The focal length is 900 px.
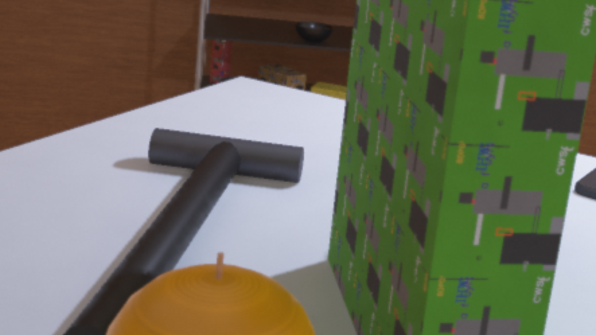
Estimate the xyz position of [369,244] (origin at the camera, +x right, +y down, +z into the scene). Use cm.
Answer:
(3.5, 3.8, 45.0)

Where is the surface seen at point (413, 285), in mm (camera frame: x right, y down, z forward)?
(48, 49, 373)

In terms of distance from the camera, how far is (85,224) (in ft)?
1.88

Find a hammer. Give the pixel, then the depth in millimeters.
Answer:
[174,225], 521 millimeters

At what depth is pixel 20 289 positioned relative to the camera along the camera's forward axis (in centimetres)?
48.9

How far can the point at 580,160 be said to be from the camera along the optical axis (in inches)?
30.97

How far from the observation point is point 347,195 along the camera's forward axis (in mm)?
503

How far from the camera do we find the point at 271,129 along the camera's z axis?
790 millimetres

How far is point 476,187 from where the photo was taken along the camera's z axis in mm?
341

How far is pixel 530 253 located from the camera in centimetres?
35.4

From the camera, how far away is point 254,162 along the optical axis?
660mm
